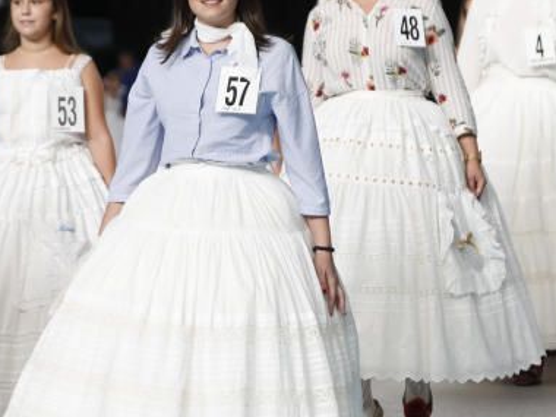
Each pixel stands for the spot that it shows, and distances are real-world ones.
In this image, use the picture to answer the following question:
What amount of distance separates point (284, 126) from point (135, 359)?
0.62 meters

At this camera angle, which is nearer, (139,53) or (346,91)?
(346,91)

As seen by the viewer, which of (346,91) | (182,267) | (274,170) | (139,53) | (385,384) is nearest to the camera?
(182,267)

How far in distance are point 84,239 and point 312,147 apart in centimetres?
151

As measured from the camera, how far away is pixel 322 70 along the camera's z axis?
17.1 feet

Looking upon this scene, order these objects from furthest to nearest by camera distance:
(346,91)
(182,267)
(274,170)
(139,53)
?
(139,53) > (346,91) > (274,170) > (182,267)

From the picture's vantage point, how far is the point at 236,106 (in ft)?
12.4

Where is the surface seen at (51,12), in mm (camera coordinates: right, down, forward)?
(-682, -591, 5404)

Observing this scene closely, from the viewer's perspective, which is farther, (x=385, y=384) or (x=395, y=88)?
(x=385, y=384)

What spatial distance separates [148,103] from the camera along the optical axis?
398 cm

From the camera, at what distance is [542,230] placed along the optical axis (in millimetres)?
6182

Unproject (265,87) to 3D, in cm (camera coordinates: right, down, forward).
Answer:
(-3, -26, 385)

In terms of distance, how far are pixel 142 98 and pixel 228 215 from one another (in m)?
0.42

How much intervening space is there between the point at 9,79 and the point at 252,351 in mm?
2032

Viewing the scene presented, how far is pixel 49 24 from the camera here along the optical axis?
213 inches

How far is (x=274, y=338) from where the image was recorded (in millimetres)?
3635

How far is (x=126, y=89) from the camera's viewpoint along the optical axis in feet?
53.6

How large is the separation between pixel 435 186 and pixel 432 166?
0.06 meters

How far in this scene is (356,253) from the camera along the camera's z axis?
512cm

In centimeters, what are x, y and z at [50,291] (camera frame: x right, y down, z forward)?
(-66, 24, 521)

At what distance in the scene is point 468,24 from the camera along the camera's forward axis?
6.36 metres

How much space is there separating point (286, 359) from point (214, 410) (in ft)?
0.59
